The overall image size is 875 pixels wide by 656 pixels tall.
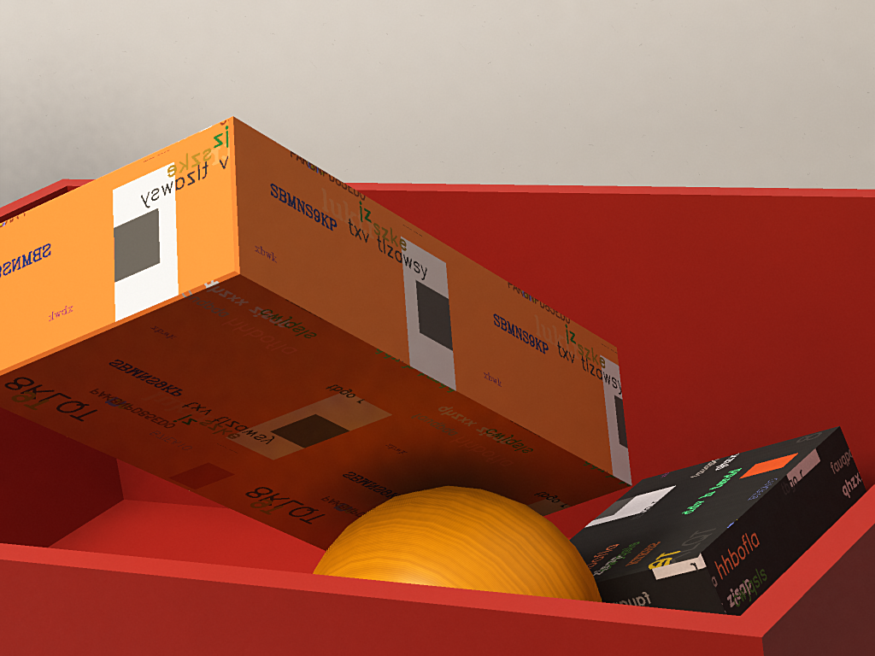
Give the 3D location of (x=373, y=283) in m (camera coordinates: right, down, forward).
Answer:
(-0.016, -0.011, 0.688)

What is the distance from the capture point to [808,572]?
56.4 centimetres

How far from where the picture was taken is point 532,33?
1.430 meters

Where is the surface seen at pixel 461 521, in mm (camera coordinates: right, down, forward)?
(6, 50, 722)

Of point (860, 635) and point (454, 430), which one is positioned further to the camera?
point (454, 430)

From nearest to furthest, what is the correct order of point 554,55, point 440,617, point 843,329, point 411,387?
point 440,617
point 411,387
point 843,329
point 554,55

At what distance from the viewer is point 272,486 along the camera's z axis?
74.8 centimetres

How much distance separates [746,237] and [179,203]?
241 mm

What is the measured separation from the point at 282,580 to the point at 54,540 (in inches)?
15.37

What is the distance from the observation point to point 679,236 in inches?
33.76

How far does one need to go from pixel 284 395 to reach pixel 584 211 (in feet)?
0.653

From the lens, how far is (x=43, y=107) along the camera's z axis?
146.0 centimetres

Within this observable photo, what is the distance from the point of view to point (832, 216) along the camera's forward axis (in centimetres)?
82.9

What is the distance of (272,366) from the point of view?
68.4 centimetres

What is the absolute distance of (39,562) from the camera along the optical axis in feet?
2.062

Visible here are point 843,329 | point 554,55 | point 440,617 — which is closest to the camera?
point 440,617

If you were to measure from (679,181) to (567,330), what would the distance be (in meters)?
0.696

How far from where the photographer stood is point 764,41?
1423mm

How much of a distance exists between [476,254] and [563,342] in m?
0.143

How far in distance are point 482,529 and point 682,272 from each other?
16.9 cm

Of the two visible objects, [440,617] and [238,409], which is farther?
[238,409]

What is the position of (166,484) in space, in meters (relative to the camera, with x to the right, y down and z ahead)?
(-0.096, 0.055, 0.996)

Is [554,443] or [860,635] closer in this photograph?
[860,635]
